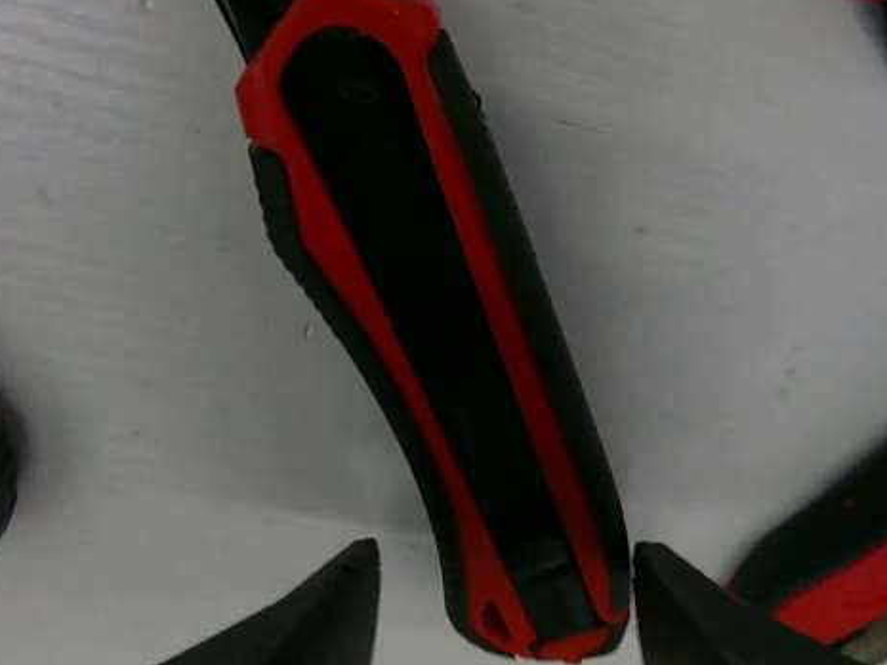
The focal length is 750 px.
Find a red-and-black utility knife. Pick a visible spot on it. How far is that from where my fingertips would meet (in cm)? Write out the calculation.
Where the fingertips would meet: at (504, 561), depth ~ 14.9 cm
Red-and-black utility knife: at (393, 220), depth ~ 10.0 cm
Forward = object depth - fingertip depth = 10.0 - 14.9 = -4.9 cm
Right of the fingertips ~ -1.4 cm
Down from the fingertips ~ -5.3 cm
Straight-line distance = sqrt(forward**2 + right**2 + down**2) = sqrt((-4.9)**2 + (-1.4)**2 + (-5.3)**2) = 7.4 cm
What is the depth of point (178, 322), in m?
0.121
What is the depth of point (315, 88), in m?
0.088
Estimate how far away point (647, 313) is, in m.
0.130
